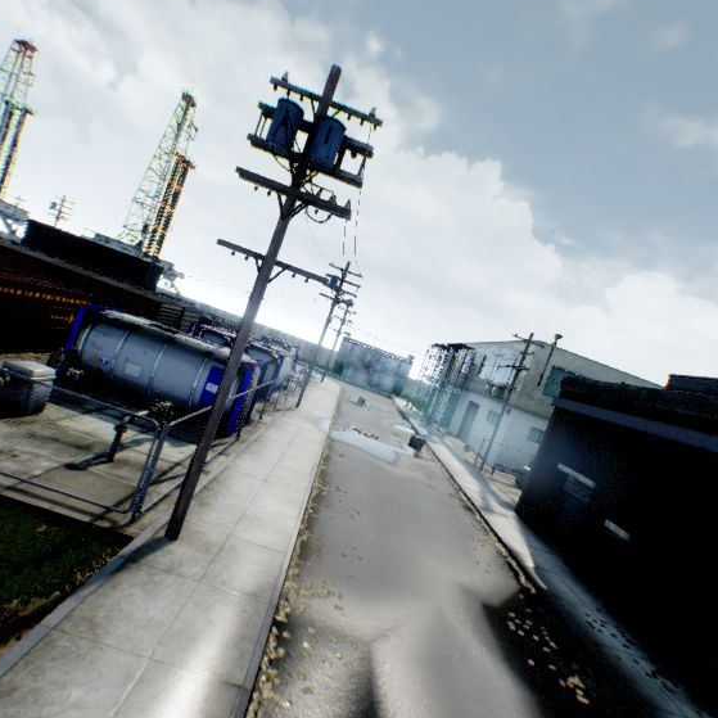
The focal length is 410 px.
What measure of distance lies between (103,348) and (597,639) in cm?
1862

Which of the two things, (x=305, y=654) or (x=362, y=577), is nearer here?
(x=305, y=654)

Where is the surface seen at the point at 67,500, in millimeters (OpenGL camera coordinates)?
(-5977, -2918, -8525)

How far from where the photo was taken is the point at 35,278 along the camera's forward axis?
19772mm

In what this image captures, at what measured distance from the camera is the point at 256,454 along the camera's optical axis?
50.1ft

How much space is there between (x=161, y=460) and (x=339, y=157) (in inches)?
373

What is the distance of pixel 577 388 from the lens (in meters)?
18.4

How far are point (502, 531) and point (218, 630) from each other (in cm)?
1312

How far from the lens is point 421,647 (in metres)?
7.99

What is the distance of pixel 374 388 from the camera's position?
64.4 meters

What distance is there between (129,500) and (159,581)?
9.38ft

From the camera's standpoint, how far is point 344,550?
35.5ft

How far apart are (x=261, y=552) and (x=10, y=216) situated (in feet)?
319

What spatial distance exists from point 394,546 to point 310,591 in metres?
4.17

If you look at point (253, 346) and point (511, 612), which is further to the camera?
point (253, 346)

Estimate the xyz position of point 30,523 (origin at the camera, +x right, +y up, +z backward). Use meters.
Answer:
(-5.94, -2.99, -7.52)

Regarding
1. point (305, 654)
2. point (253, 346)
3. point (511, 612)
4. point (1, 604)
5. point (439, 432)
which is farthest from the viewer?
point (439, 432)

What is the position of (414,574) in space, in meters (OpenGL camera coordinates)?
(1.49, -5.79, -10.80)

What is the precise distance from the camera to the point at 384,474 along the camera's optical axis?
63.3 feet

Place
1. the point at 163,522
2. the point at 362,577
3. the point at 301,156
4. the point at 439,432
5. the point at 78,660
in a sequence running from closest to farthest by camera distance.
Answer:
the point at 78,660, the point at 301,156, the point at 163,522, the point at 362,577, the point at 439,432

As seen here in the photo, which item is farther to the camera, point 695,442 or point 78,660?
point 695,442

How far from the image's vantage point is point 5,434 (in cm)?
1033

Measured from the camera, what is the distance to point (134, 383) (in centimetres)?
1621
